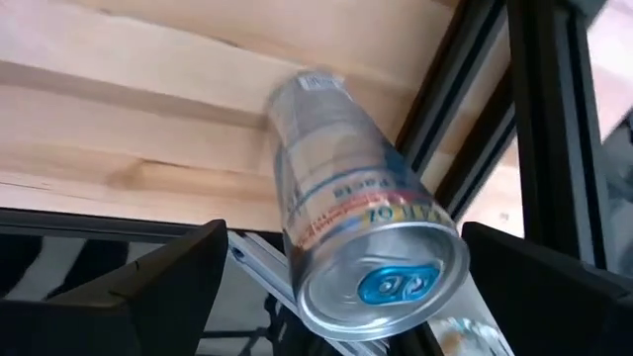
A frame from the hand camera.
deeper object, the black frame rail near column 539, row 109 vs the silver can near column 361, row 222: the black frame rail
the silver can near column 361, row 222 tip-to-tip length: 3.4 inches
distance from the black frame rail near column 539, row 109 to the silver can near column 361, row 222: 3.7 inches
